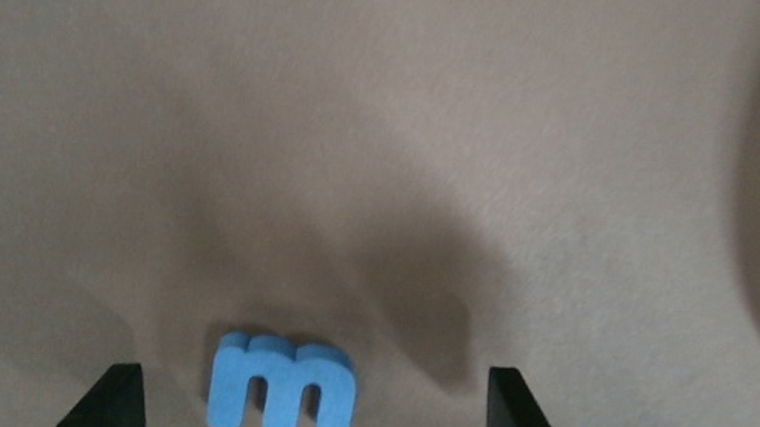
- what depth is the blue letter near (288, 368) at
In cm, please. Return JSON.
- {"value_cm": 14.7}
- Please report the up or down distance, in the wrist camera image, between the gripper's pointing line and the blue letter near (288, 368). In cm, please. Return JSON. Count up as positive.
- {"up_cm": 1.6}
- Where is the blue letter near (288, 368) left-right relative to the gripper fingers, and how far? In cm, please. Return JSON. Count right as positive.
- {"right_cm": -0.5}
